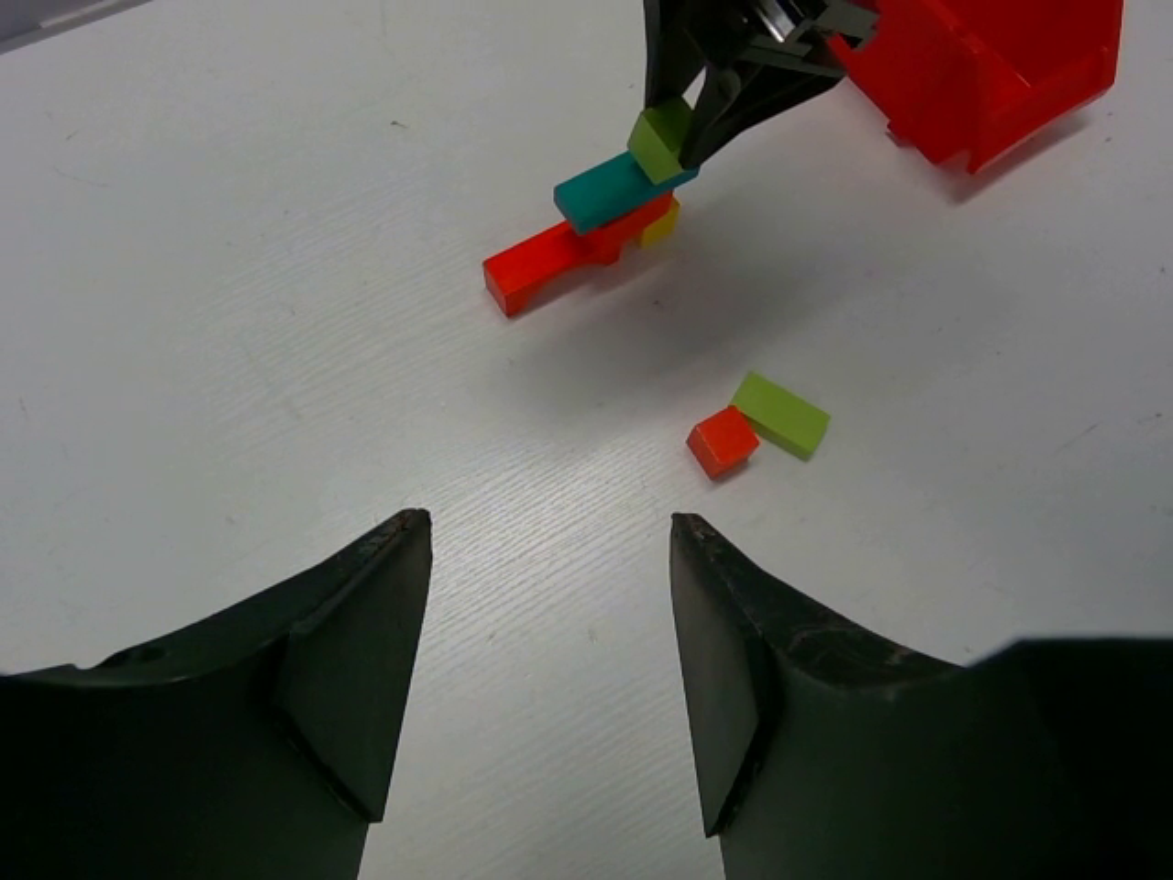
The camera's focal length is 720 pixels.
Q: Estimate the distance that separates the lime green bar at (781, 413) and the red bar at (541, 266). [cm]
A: ~15.0 cm
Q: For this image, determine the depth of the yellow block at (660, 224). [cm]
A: 41.1 cm from the camera.
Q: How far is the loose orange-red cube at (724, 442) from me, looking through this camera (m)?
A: 0.361 m, roughly.
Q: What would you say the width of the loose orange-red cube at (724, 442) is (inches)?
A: Close to 1.3 in.
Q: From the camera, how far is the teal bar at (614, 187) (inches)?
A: Close to 14.3 in.
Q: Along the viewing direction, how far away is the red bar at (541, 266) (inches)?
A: 15.3 in, roughly.
